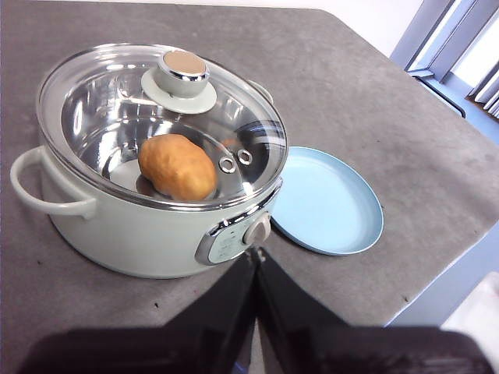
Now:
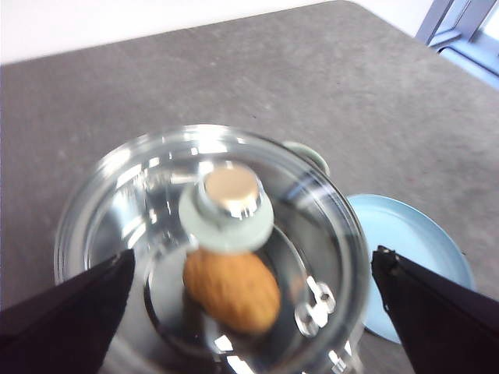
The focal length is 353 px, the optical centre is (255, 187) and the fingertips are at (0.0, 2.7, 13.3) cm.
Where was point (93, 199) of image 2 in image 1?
[78, 75]
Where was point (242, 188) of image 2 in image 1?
[192, 67]
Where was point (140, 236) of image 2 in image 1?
[114, 128]
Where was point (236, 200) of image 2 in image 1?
[187, 73]
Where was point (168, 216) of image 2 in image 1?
[137, 123]
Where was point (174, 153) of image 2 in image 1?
[146, 64]
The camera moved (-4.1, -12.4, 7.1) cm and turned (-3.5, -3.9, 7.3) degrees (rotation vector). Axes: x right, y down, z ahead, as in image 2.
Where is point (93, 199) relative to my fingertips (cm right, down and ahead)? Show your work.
Match in image 1: (78, 75)
Lens distortion: small
Without the rotation = (78, 75) rotated by (3.5, 3.9, -7.3) degrees = (90, 77)
Disparity in y = 77 - 199 = -122 px
Pixels from centre = 77 - 187 = -110 px
Depth = (focal length * move down - pixels from centre * move ahead) / disparity = (353 * (-12.4) - (-110) * 7.1) / (-122) = (-4377.2 - (-781)) / (-122) = -3596.2 / (-122) = 29.5 cm
Right of the camera = (x - centre x) * depth / focal length = (93 - 255) * 29.5 / 353 = -13.5 cm
Down from the camera = (y - centre y) * depth / focal length = (199 - 187) * 29.5 / 353 = 1.0 cm
From the fingertips = (right, down, depth) - fingertips = (-13.5, 1.0, 29.5) - (0.0, 2.7, 13.3) = (-13.5, -1.7, 16.2) cm
Between the fingers? no
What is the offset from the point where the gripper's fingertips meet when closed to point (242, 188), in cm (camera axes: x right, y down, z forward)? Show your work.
Match in image 1: (192, 67)
Lens distortion: small
Without the rotation = (192, 67) rotated by (3.5, 3.9, -7.3) degrees = (199, 52)
Disparity in y = 52 - 188 = -136 px
Pixels from centre = 52 - 187 = -135 px
Depth = (focal length * move down - pixels from centre * move ahead) / disparity = (353 * (-12.4) - (-135) * 7.1) / (-136) = (-4377.2 - (-958.5)) / (-136) = -3418.7 / (-136) = 25.1 cm
Right of the camera = (x - centre x) * depth / focal length = (242 - 255) * 25.1 / 353 = -0.9 cm
Down from the camera = (y - centre y) * depth / focal length = (188 - 187) * 25.1 / 353 = 0.1 cm
From the fingertips = (right, down, depth) - fingertips = (-0.9, 0.1, 25.1) - (0.0, 2.7, 13.3) = (-0.9, -2.6, 11.8) cm
Between the fingers? no
